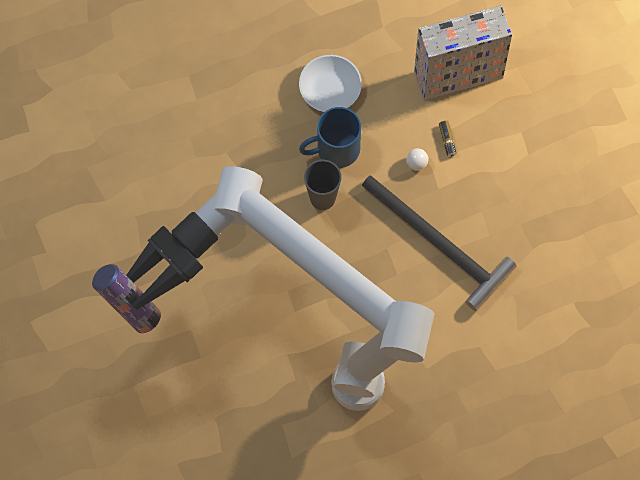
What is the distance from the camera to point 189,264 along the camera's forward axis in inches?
129.29

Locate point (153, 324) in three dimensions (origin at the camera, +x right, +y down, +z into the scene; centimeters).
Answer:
(-27.8, 14.1, 335.0)

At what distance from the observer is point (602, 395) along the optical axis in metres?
3.50

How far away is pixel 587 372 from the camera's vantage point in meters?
3.52

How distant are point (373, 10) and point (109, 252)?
26.51 inches

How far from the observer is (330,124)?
11.918 ft

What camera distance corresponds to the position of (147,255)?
132.22 inches

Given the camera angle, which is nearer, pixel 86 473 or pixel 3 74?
pixel 86 473

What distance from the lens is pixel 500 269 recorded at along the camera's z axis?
355.0 cm

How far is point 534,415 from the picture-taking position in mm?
3491

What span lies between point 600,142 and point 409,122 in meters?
0.35

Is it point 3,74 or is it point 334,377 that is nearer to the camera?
point 334,377

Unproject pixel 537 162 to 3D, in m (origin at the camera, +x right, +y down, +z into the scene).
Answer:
(0.395, -0.141, 3.643)

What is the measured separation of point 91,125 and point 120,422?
0.56 meters

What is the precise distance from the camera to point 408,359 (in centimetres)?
313.4

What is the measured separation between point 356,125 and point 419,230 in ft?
0.72

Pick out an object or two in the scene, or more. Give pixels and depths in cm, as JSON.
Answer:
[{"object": "cup", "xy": [322, 183], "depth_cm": 361.2}, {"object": "box", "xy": [462, 52], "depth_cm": 352.3}]
